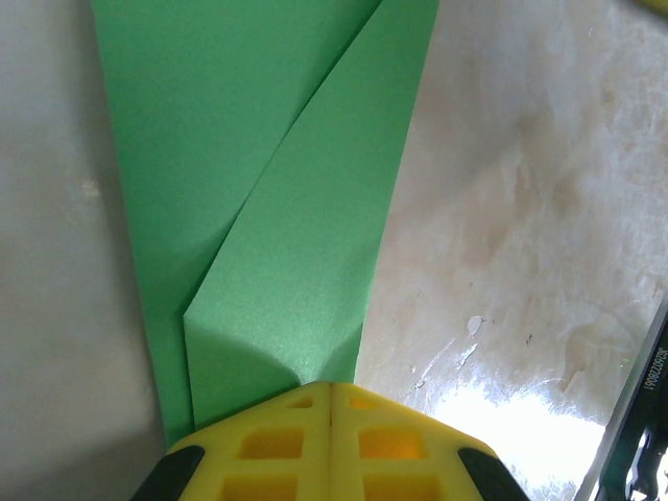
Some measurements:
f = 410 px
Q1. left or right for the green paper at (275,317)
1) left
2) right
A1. 1)

